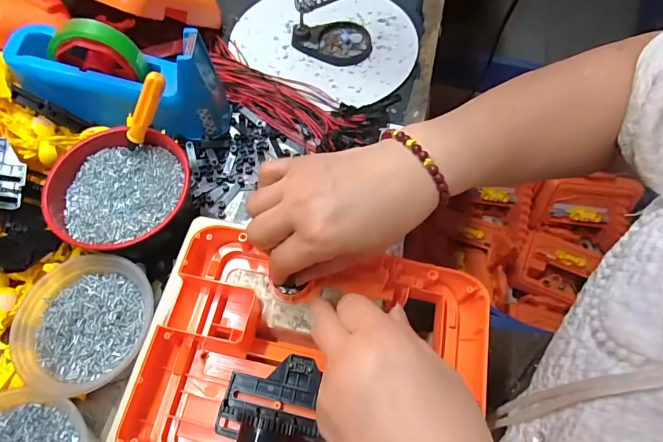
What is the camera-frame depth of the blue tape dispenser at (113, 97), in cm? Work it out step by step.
Edges: (12, 78), (220, 81)
Real size parallel to the image plane ~ 20.9 cm
Size in pixels = sqrt((220 - 12)**2 + (81 - 78)**2) = 208 px
Focal length ~ 400 px
Distance from the camera = focal length * real size / size in pixels = 400 * 20.9 / 208 = 40.2 cm
